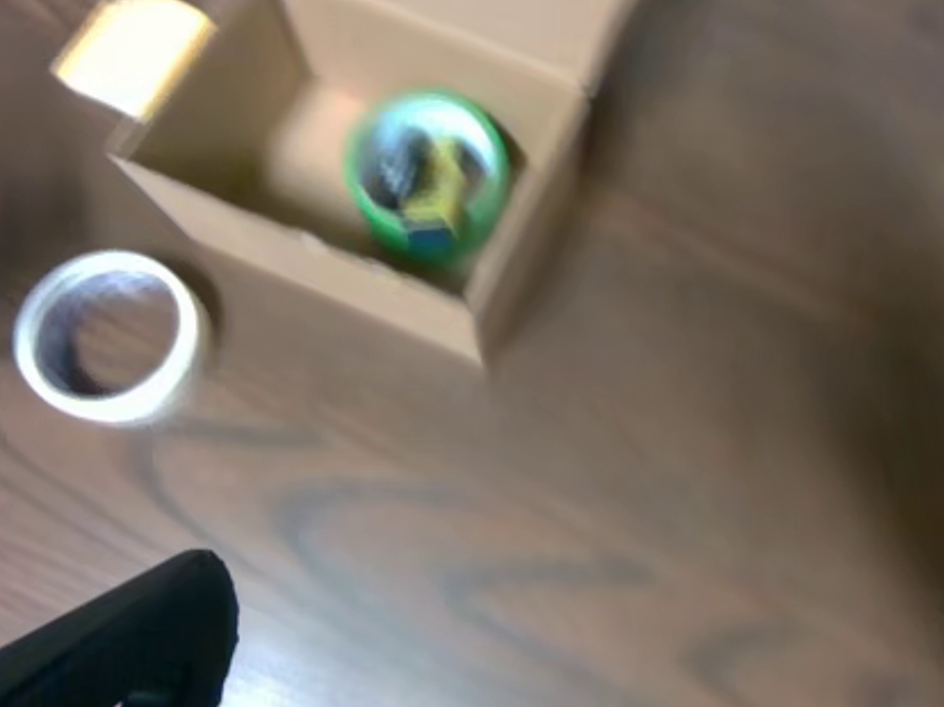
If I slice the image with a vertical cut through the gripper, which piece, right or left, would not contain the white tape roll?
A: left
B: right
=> B
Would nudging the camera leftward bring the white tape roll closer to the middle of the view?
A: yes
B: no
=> A
